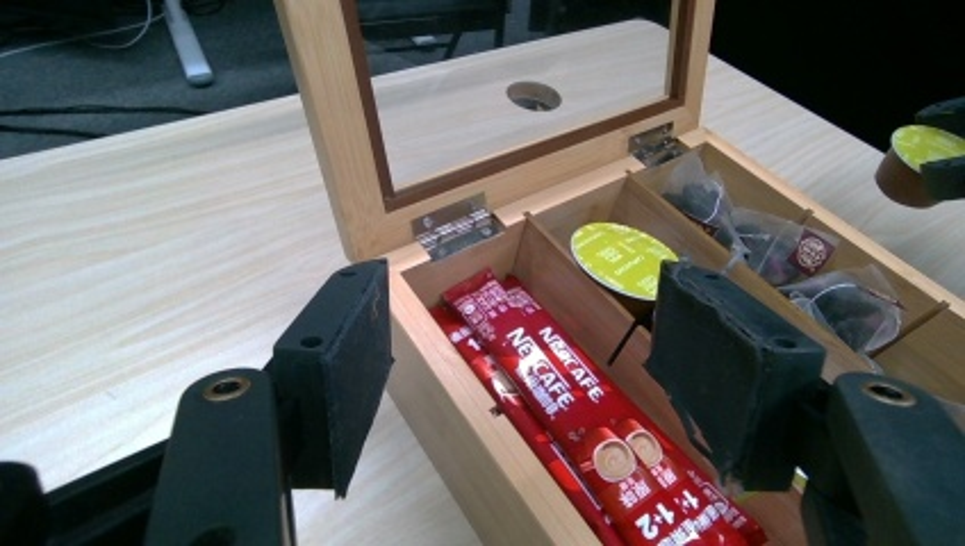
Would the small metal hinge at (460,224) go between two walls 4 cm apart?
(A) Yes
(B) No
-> A
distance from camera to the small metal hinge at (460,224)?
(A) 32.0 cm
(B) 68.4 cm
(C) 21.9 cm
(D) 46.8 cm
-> C
